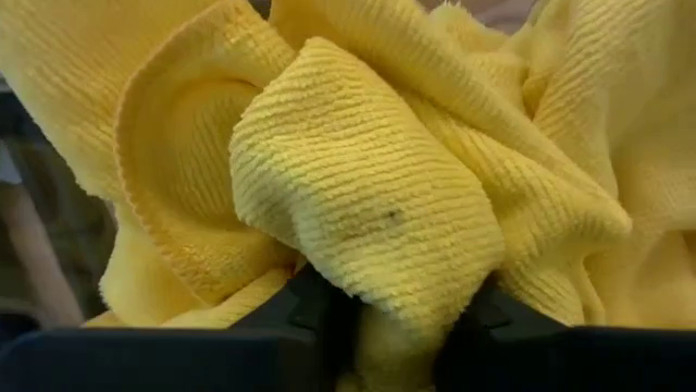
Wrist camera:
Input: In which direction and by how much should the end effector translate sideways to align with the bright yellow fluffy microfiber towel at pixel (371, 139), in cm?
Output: 0.6 cm left
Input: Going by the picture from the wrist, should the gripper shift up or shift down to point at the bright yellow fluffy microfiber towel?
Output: up
